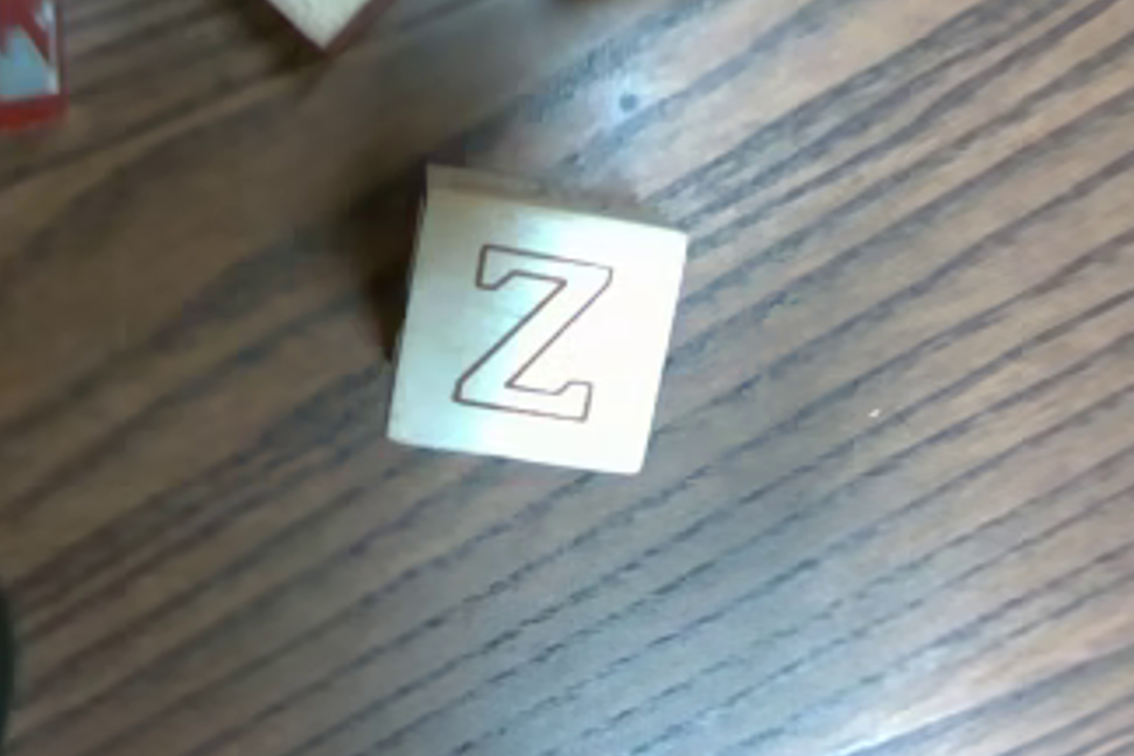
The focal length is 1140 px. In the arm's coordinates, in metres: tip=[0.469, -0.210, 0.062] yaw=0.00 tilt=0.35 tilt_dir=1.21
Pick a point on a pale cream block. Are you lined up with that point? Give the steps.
Pale cream block: at (547, 278)
Going straight down, the gripper lands at: (527, 471)
Error right in the picture ≈ 0.002 m
Error up in the picture ≈ 0.023 m
Picture right, in the arm's axes = (cos(yaw), sin(yaw)) = (cos(0.00), sin(0.00)) = (1.000, 0.000)
Picture up, in the arm's axes = (-sin(yaw), cos(yaw)) = (0.000, 1.000)
Move = error right · picture right + error up · picture up = 0.002 · (1.000, 0.000) + 0.023 · (0.000, 1.000) = (0.002, 0.023) m
Target = tip + move = (0.469, -0.210) + (0.002, 0.023) = (0.471, -0.187) m
Distance to move = √(0.002² + 0.023²) = 0.023 m
Lined up (within 0.02 m)? 0.023 ≥ 0.02, so no
